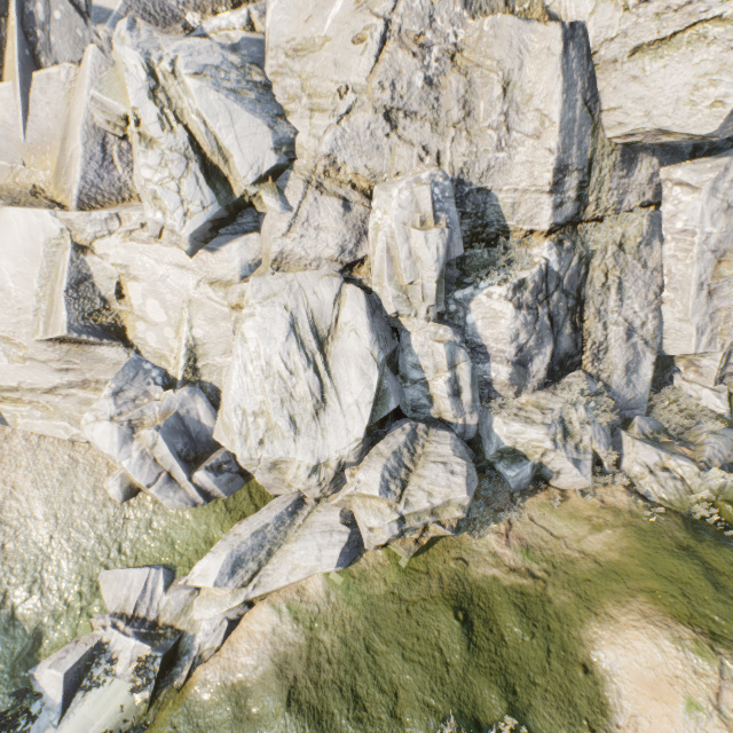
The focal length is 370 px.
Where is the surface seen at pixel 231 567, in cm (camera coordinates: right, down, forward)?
(-373, 558, 1017)

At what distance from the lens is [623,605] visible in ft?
29.9

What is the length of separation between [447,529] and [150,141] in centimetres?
1365

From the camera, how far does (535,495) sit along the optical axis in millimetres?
11367

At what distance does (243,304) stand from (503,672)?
11.9 meters

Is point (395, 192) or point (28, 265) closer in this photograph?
point (395, 192)

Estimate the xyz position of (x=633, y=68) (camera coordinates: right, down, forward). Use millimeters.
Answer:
(7348, -8198, 10070)

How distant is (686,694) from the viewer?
7.81m

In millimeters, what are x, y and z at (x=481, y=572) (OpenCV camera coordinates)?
(3173, 5666, 10102)

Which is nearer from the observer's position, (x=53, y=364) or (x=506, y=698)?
(x=506, y=698)

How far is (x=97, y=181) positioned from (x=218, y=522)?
11298 mm

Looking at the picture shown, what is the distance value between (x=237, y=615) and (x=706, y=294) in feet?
57.2

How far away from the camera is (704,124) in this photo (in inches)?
382

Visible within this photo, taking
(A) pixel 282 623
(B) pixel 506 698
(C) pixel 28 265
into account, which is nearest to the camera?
(B) pixel 506 698

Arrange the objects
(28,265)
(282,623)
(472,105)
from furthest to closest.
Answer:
(28,265) > (472,105) > (282,623)

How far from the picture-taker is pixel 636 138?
35.9ft

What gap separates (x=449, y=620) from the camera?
9.22 m

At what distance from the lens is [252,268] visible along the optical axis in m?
11.6

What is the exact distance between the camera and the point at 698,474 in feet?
35.8

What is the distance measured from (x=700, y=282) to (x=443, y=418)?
31.0 feet

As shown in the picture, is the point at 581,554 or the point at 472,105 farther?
the point at 472,105

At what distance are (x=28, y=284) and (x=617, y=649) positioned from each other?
19152 mm

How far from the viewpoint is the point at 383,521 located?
9391 millimetres
